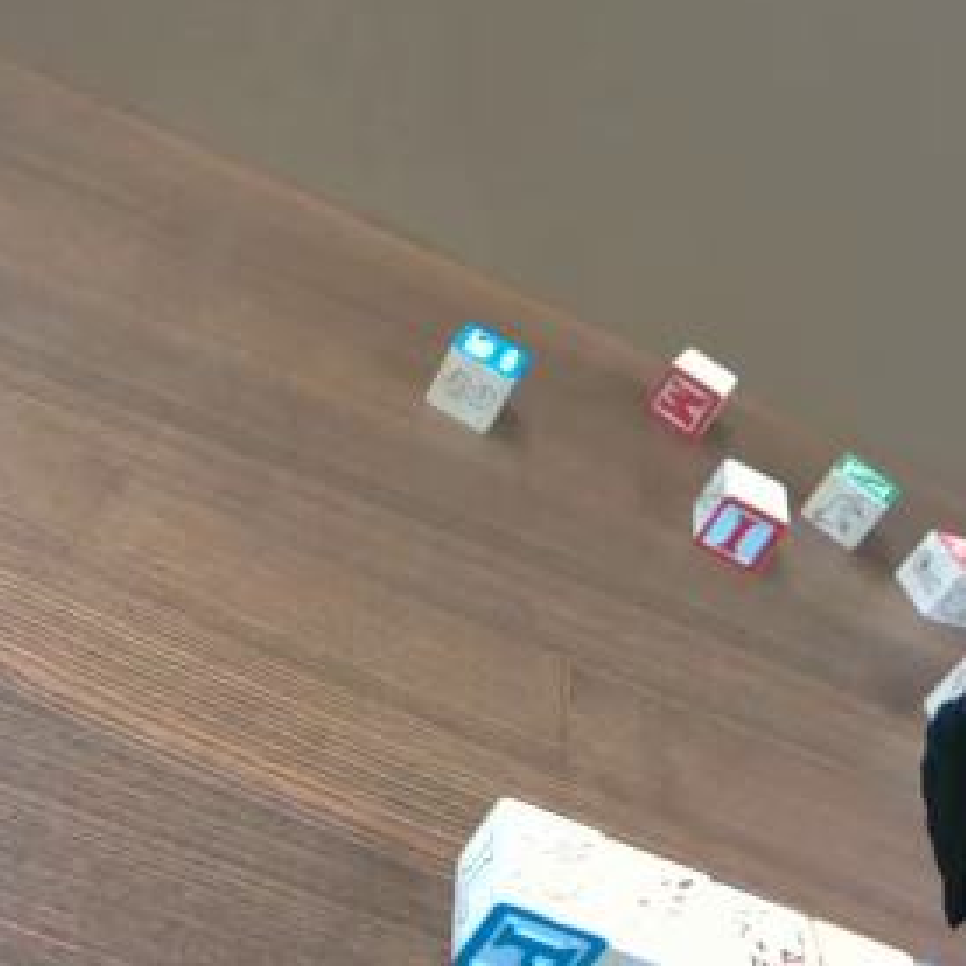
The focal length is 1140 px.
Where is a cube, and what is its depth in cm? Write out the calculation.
Pixel: (484, 369)
Edge pixels: (456, 415), (501, 336)
Size in pixels = sqrt((501 - 456)^2 + (415 - 336)^2) = 91 px
Physical size: about 3.9 cm
Distance = focal length * physical size / size in pixels = 1140 * 3.9 / 91 = 48.9 cm
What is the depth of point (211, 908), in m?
0.27
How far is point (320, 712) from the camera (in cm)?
32.7
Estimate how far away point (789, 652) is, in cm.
44.9
